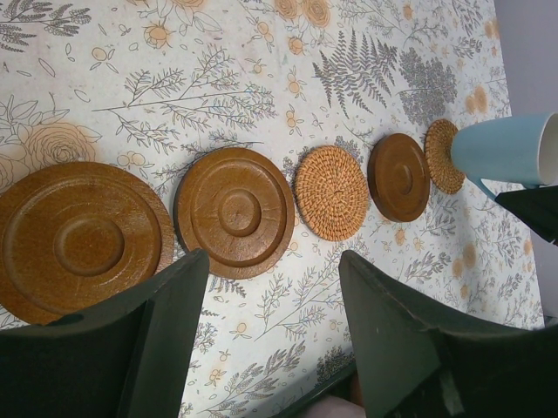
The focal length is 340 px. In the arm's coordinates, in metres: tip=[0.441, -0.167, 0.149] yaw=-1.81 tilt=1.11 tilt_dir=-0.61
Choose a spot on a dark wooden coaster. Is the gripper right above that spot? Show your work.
Dark wooden coaster: at (233, 212)
Going straight down, the gripper lands at: (171, 253)
Error right in the picture: about 0.047 m
Error up in the picture: about 0.034 m
Picture right, in the arm's axes = (cos(yaw), sin(yaw)) = (cos(-1.81), sin(-1.81)) = (-0.237, -0.972)
Picture up, in the arm's axes = (-sin(yaw), cos(yaw)) = (0.972, -0.237)
Move = error right * picture right + error up * picture up = 0.047 * (-0.237, -0.972) + 0.034 * (0.972, -0.237) = (0.022, -0.054) m
Target = tip + move = (0.441, -0.167) + (0.022, -0.054) = (0.463, -0.221) m
Length of the move = sqrt(0.022^2 + (-0.054)^2) = 0.058 m
Lined up (within 0.02 m)? 0.058 >= 0.02, so no
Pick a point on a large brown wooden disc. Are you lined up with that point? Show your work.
Large brown wooden disc: at (85, 230)
Going straight down, the gripper lands at: (171, 253)
Error right in the picture: about -0.059 m
Error up in the picture: about 0.015 m
Picture right, in the arm's axes = (cos(yaw), sin(yaw)) = (cos(-1.81), sin(-1.81)) = (-0.237, -0.972)
Picture up, in the arm's axes = (-sin(yaw), cos(yaw)) = (0.972, -0.237)
Move = error right * picture right + error up * picture up = -0.059 * (-0.237, -0.972) + 0.015 * (0.972, -0.237) = (0.029, 0.054) m
Target = tip + move = (0.441, -0.167) + (0.029, 0.054) = (0.470, -0.113) m
Length of the move = sqrt(0.029^2 + 0.054^2) = 0.061 m
Lined up (within 0.02 m)? 0.061 >= 0.02, so no
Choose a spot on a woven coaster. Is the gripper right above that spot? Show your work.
Woven coaster: at (330, 185)
Going straight down, the gripper lands at: (171, 253)
Error right in the picture: about 0.156 m
Error up in the picture: about 0.070 m
Picture right, in the arm's axes = (cos(yaw), sin(yaw)) = (cos(-1.81), sin(-1.81)) = (-0.237, -0.972)
Picture up, in the arm's axes = (-sin(yaw), cos(yaw)) = (0.972, -0.237)
Move = error right * picture right + error up * picture up = 0.156 * (-0.237, -0.972) + 0.070 * (0.972, -0.237) = (0.031, -0.168) m
Target = tip + move = (0.441, -0.167) + (0.031, -0.168) = (0.472, -0.335) m
Length of the move = sqrt(0.031^2 + (-0.168)^2) = 0.171 m
Lined up (within 0.02 m)? 0.171 >= 0.02, so no
